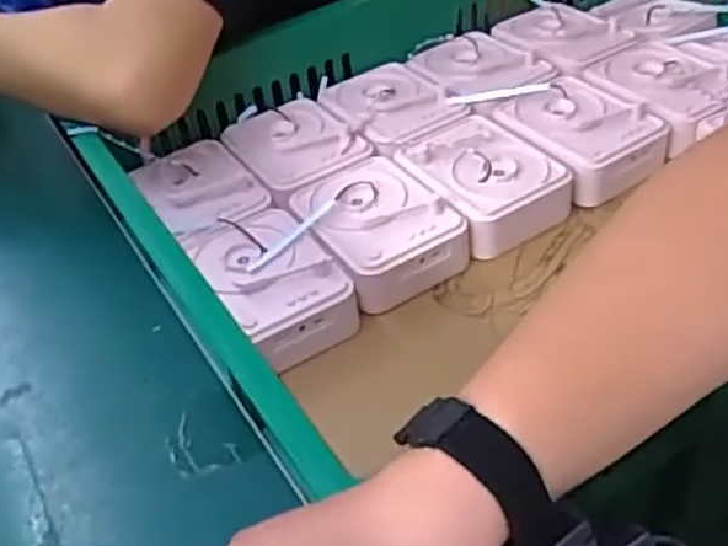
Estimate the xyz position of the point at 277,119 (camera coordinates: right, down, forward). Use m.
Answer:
(-0.078, -0.137, 0.740)

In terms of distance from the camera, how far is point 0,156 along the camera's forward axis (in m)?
0.772

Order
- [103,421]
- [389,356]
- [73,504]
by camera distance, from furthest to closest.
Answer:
1. [389,356]
2. [103,421]
3. [73,504]

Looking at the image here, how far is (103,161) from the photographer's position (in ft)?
1.983

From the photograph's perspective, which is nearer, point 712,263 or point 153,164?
point 712,263

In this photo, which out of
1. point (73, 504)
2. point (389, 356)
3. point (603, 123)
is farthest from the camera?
point (603, 123)

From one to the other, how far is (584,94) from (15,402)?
0.515m

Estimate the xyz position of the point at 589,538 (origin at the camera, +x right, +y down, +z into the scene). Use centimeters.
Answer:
(8.9, 10.4, 32.5)

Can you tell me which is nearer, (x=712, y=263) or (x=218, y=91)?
(x=712, y=263)

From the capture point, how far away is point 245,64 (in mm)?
723

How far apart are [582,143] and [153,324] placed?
1.190 ft

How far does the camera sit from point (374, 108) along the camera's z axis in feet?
2.394

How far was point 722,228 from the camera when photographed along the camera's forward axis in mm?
388

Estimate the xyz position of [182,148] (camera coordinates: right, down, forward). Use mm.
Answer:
(-158, -109, 721)

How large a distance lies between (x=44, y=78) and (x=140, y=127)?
0.077 meters

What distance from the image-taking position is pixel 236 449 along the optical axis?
19.31 inches

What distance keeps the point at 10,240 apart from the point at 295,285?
0.860 feet

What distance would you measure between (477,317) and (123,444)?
0.833 ft

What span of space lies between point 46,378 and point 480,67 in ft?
1.528

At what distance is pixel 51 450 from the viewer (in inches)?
19.59

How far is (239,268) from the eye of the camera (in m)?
0.601

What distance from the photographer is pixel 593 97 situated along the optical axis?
712 millimetres
